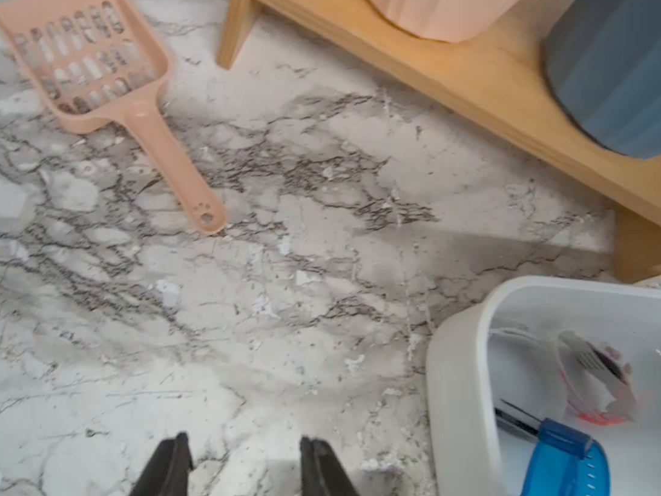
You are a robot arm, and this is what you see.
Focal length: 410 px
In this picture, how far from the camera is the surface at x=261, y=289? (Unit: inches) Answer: about 10.2 in
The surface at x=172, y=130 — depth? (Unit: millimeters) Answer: about 264 mm
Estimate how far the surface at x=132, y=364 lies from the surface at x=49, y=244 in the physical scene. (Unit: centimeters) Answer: about 8.2 cm
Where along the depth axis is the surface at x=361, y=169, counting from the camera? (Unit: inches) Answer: about 12.6 in
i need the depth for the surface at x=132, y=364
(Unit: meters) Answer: about 0.214 m
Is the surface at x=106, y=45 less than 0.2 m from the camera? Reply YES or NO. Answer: NO
